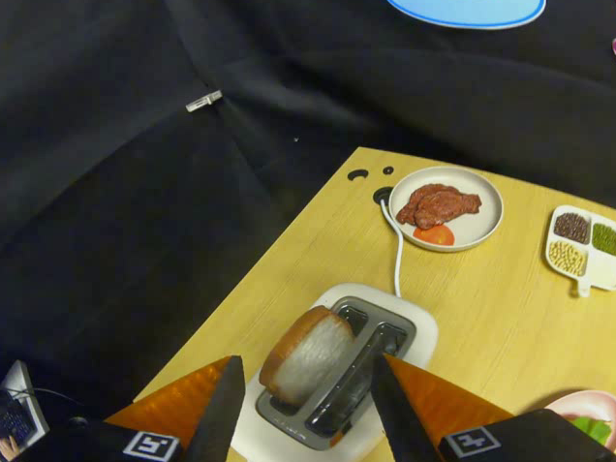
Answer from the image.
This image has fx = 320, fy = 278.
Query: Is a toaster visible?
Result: yes
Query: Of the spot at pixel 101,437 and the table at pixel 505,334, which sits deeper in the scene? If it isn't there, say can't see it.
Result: the table at pixel 505,334
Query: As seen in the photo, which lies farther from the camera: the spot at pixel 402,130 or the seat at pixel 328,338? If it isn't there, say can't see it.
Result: can't see it
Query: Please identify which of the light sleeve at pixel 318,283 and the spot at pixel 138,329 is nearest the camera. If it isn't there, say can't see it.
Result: can't see it
